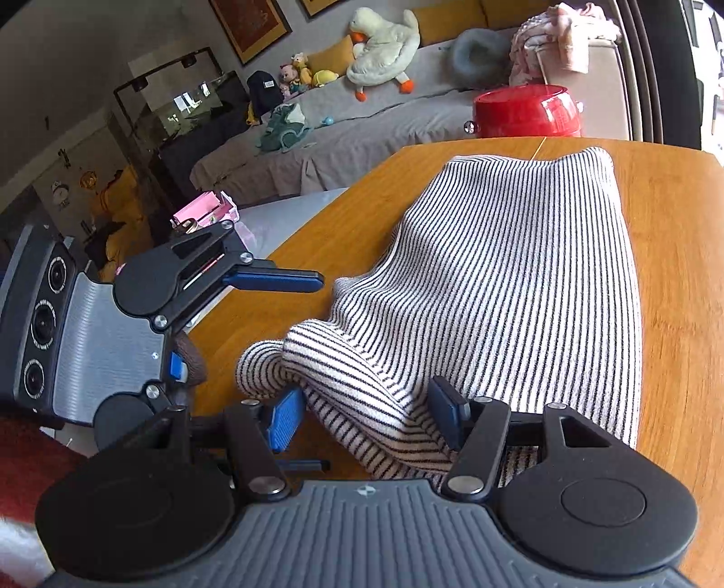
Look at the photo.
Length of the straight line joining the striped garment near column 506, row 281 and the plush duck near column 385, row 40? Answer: 6.3 feet.
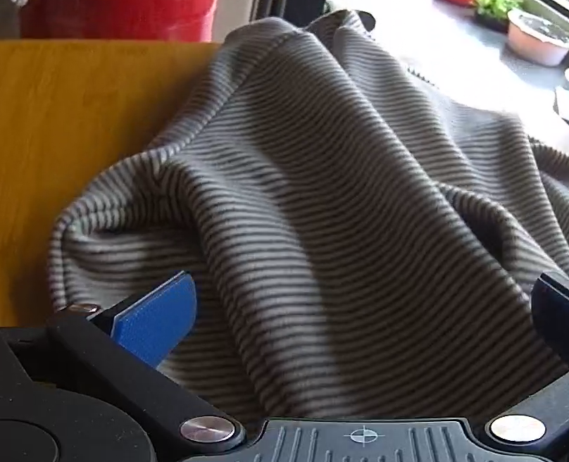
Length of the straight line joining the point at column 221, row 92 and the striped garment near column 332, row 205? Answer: 0.3 feet.
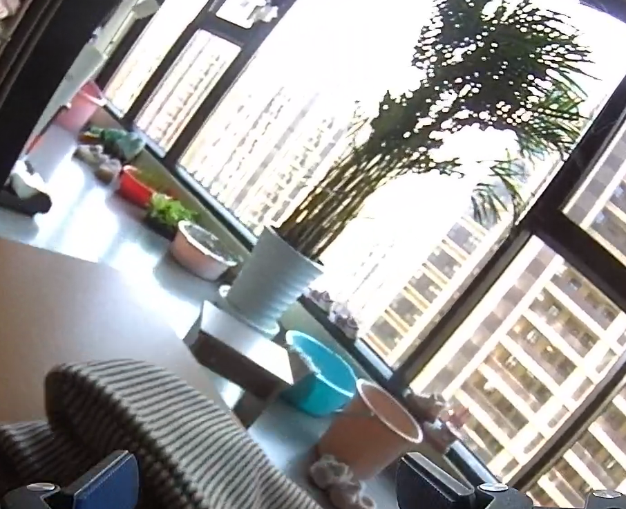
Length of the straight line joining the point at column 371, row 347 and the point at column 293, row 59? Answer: 5.7 feet.
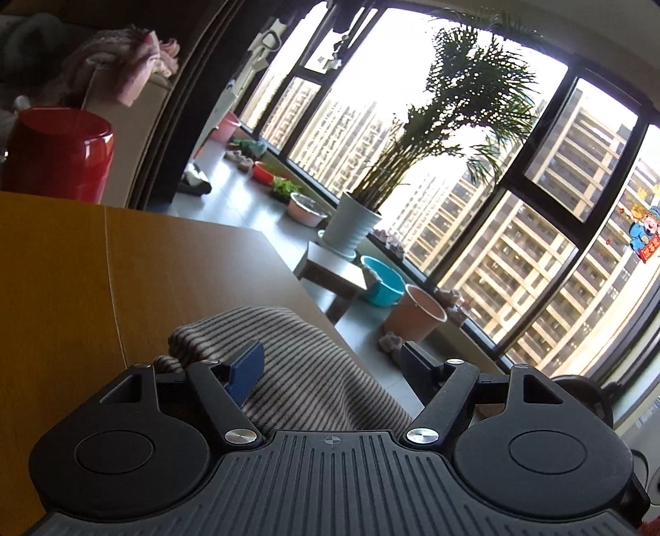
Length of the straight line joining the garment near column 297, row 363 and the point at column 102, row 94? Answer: 2.7 feet.
